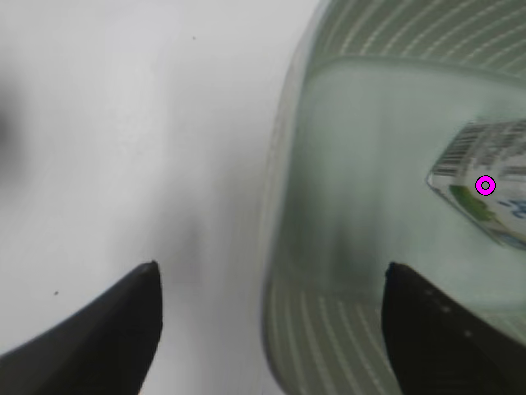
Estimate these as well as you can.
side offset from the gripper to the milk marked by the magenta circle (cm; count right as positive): 9.3
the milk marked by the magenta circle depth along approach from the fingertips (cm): 6.5
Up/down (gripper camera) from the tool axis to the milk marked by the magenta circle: up
